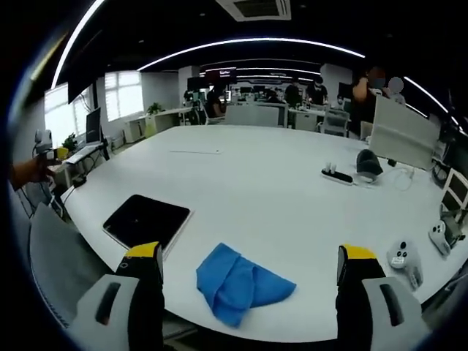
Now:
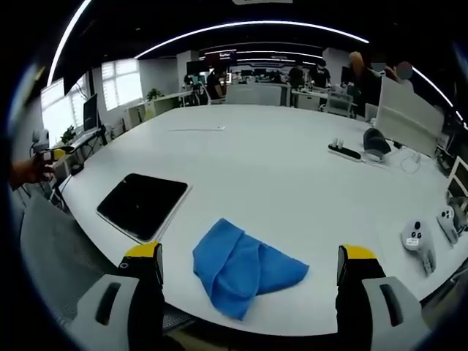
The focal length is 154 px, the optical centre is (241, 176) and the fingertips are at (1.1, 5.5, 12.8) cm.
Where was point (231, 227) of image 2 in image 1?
[229, 250]
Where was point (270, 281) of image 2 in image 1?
[262, 296]
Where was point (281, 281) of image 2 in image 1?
[272, 297]
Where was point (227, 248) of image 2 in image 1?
[225, 268]
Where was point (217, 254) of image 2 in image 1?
[217, 273]
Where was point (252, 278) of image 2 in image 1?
[247, 293]
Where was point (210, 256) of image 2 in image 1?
[211, 274]
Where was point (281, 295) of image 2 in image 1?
[272, 308]
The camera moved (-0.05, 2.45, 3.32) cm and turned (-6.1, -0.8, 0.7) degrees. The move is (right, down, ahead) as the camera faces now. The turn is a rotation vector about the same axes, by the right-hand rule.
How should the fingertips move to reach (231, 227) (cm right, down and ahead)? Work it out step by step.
In image 1: (229, 250)
Lens distortion: small
Without the rotation = (229, 250) rotated by (6.1, 0.8, -0.7) degrees = (232, 231)
Shift in y = 231 - 227 = 4 px, too small to triangulate
Depth by eye ≈ 21.7 cm
Right of the camera ≈ -1.5 cm
Down from the camera ≈ 7.4 cm
Offset = (right, down, depth) - fingertips = (-1.5, 7.4, 21.7) - (1.1, 5.5, 12.8) = (-2.6, 1.9, 8.9) cm
Between the fingers? no
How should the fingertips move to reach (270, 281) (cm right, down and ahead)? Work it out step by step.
In image 1: (262, 296)
Lens distortion: too large to triangulate
Depth by eye ≈ 14.8 cm
Right of the camera ≈ 3.3 cm
Down from the camera ≈ 12.2 cm
Offset = (right, down, depth) - fingertips = (3.3, 12.2, 14.8) - (1.1, 5.5, 12.8) = (2.2, 6.7, 2.0) cm
Between the fingers? no
